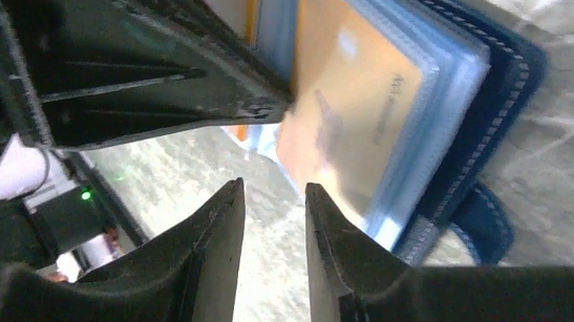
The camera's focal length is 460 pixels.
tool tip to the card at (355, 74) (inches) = 2
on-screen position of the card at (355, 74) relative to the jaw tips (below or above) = above
